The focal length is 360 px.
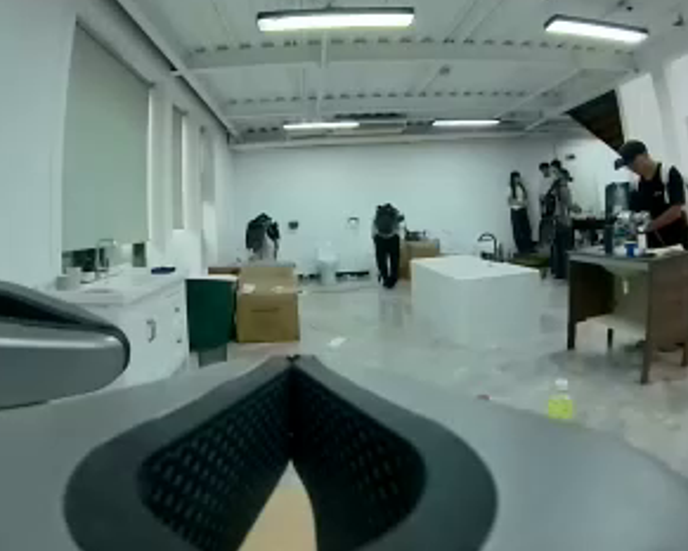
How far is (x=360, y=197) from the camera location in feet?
17.03

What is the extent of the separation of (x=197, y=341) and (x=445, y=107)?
4.50m

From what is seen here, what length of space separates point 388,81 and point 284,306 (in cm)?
321.1

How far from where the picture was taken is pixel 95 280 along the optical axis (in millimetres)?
1743

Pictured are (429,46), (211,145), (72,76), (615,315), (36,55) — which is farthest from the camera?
(211,145)

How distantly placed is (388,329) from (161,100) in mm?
3278

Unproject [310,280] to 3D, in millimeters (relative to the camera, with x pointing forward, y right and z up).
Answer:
(5537, -506, -81)

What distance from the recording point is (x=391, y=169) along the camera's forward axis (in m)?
5.14

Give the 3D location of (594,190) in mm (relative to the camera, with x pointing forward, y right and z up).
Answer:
(5218, 4145, 1185)

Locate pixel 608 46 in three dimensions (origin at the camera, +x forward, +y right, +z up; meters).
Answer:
(3.286, 3.359, 2.542)

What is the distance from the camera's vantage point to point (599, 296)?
250.5 centimetres

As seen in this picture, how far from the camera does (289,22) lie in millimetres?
2131

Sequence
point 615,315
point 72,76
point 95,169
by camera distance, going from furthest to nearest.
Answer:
point 615,315, point 95,169, point 72,76

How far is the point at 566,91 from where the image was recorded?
4.49m

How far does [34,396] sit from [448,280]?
3.25 meters

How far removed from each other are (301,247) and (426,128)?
2.60 metres

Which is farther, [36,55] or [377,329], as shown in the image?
[377,329]

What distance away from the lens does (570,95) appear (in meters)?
4.50

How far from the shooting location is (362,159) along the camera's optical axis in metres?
5.08

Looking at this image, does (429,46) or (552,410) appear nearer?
(552,410)

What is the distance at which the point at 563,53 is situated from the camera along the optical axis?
3386mm

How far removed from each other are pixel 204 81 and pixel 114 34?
190.8 centimetres

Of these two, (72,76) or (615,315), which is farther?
(615,315)
